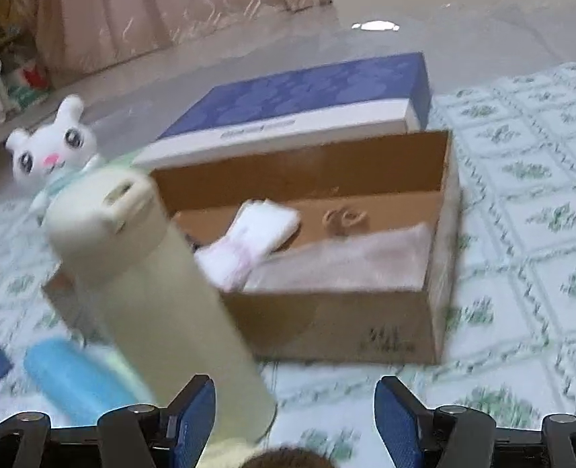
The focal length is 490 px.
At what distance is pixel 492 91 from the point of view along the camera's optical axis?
2.102ft

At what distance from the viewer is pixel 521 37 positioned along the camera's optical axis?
831 millimetres

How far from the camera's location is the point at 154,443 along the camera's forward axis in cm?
8.7

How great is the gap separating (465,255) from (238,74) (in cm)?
85.7

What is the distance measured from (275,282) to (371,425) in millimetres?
142

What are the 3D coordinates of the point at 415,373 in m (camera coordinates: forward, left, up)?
(0.304, -0.081, -0.088)

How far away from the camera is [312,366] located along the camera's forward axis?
0.338 m

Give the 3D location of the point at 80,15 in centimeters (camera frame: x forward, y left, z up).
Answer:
(204.5, 96.3, 103.1)

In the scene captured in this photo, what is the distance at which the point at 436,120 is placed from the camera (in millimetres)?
610

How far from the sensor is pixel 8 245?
2.295 ft

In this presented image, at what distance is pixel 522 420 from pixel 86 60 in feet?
7.864

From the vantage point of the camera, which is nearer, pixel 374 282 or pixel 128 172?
pixel 128 172

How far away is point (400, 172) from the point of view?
18.53 inches

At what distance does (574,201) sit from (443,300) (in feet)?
0.583

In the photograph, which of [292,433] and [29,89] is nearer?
[292,433]

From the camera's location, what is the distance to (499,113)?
57.5cm

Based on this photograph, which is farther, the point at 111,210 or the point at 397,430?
the point at 111,210
